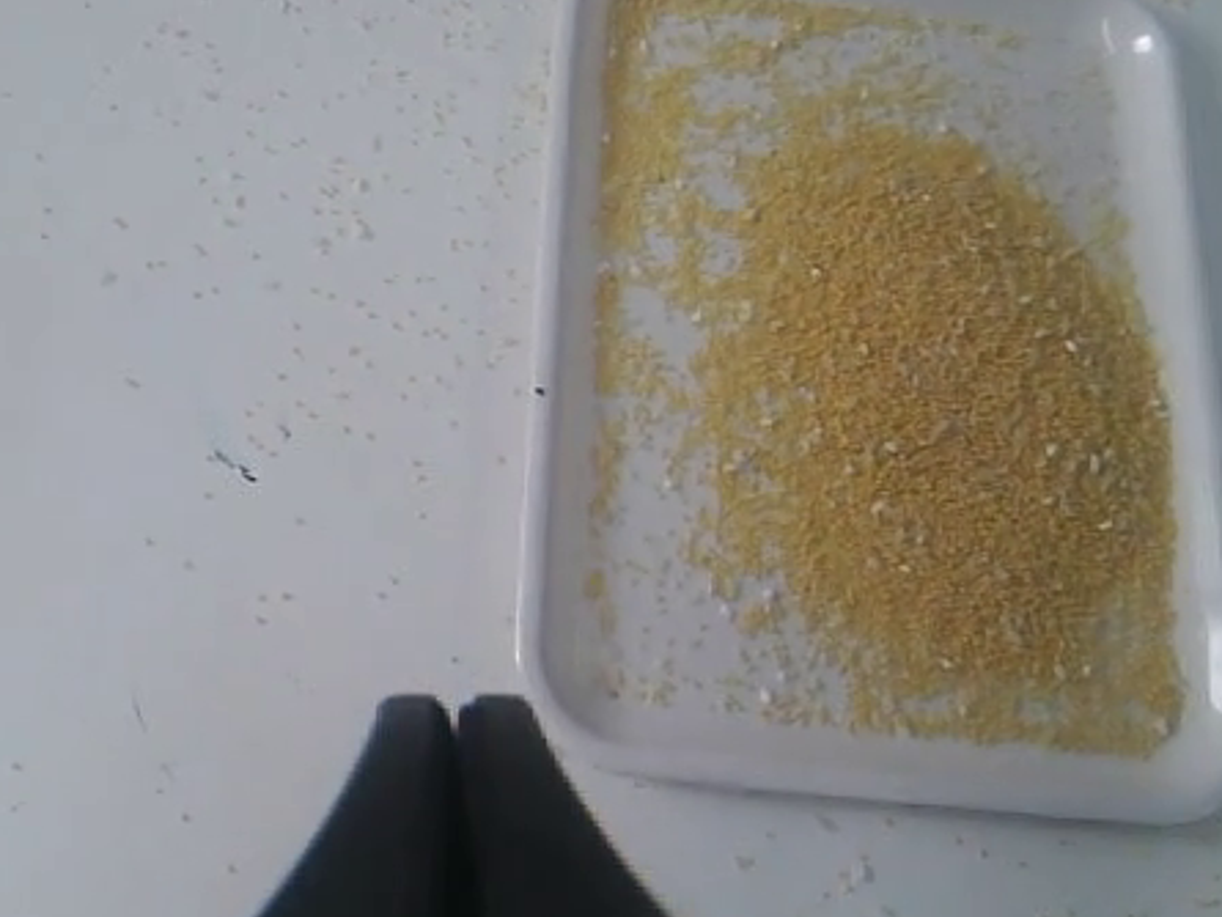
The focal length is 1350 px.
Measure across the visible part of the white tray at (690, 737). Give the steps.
Physical span ≈ 19.3 cm
Edge pixels: (538, 354), (1215, 399)
Span in the image = √((1215 − 538)² + (399 − 354)²) = 678 px
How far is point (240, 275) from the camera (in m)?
0.390
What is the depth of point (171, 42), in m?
0.416
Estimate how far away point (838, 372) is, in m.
0.382
